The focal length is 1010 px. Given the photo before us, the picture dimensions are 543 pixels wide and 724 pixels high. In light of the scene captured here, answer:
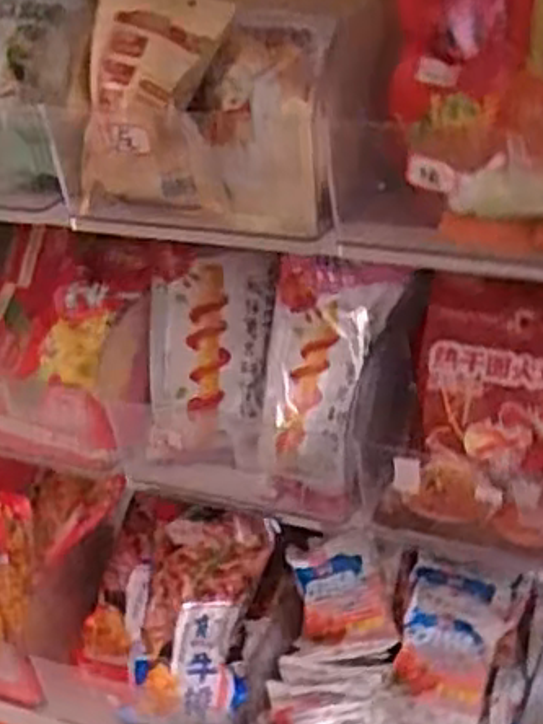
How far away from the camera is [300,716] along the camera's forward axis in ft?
2.807

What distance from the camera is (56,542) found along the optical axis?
1039 millimetres

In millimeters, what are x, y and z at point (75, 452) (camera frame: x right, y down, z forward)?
(-180, 84, 939)

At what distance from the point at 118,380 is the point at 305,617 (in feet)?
0.934

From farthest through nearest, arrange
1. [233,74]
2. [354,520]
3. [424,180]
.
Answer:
[354,520] → [233,74] → [424,180]

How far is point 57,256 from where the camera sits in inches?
40.73

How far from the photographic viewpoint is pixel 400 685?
84.4cm

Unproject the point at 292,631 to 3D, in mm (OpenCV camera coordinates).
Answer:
(20, 251, 927)

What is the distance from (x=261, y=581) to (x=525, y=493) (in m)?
0.290

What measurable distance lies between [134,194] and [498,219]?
28.6 cm

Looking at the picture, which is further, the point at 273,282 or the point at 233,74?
the point at 273,282

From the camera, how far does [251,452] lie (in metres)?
0.897

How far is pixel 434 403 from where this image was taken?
0.822 meters

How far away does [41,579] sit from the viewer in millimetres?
1040

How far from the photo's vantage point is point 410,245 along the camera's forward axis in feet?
2.367

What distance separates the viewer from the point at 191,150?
788mm

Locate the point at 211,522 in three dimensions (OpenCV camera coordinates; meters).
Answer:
(-0.059, 0.157, 0.984)

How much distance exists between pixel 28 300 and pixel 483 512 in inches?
21.69

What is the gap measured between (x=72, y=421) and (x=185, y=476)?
0.120 meters

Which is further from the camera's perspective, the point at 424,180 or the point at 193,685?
the point at 193,685

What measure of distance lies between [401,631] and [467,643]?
0.060m

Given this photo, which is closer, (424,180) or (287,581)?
(424,180)

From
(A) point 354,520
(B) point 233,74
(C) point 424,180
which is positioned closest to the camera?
(C) point 424,180
